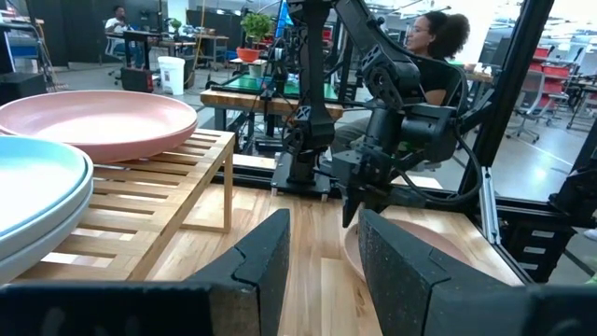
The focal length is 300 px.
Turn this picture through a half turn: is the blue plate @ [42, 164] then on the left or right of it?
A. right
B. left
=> A
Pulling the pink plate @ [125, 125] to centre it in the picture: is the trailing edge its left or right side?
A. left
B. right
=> A
